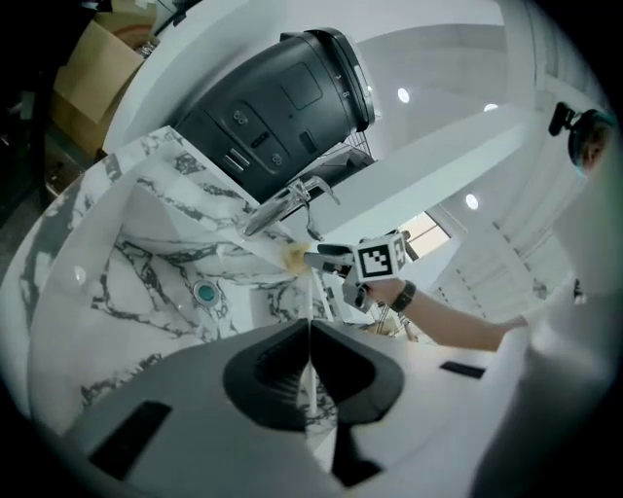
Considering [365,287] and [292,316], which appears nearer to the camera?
[365,287]

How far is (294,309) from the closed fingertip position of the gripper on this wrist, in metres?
0.280

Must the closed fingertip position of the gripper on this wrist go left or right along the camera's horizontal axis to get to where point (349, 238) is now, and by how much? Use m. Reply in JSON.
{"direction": "right", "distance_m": 0.152}

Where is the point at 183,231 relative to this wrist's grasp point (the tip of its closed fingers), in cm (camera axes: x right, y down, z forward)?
(-20.2, -7.8, 7.3)

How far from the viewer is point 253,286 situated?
0.368 m

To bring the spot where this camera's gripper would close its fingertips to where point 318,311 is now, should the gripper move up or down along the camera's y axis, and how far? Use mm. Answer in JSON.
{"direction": "down", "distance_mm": 96}

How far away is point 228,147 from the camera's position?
1.505 ft

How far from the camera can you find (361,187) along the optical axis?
548 millimetres

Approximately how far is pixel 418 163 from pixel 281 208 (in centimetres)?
58.5

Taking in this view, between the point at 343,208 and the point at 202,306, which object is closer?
the point at 202,306

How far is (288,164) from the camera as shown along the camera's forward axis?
0.612m

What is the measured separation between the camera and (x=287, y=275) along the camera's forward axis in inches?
14.51

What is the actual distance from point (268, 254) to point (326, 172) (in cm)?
79.8

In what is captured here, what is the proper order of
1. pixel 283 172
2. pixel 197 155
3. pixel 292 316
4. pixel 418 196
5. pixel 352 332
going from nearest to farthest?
pixel 352 332 < pixel 197 155 < pixel 292 316 < pixel 418 196 < pixel 283 172

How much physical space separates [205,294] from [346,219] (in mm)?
472

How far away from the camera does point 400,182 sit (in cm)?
46.2

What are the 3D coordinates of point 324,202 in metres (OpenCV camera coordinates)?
(0.062, -0.197, 0.617)

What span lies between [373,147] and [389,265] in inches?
258.98

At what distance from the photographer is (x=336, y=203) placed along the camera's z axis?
577 millimetres

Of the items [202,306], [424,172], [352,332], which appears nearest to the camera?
[352,332]

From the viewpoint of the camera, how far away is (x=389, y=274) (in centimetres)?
22.0

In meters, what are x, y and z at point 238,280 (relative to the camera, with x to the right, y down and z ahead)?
(-0.173, 0.078, 0.326)

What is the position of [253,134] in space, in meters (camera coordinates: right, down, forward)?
(-0.216, -0.434, 0.456)

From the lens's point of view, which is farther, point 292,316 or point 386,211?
point 386,211

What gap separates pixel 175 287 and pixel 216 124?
0.552 meters

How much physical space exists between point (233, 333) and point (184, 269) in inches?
6.41

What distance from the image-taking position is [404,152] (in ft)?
1.707
